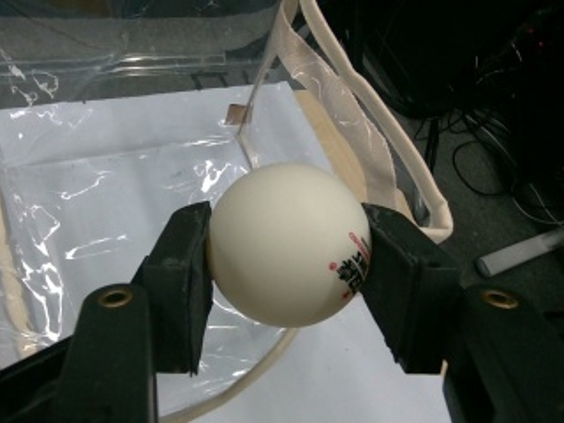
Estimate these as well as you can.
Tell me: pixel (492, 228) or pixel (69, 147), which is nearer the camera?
Pixel (69, 147).
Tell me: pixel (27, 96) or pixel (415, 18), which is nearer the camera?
Pixel (27, 96).
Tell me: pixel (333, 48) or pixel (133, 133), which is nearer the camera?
Pixel (333, 48).
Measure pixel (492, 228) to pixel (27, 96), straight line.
149.8 centimeters.
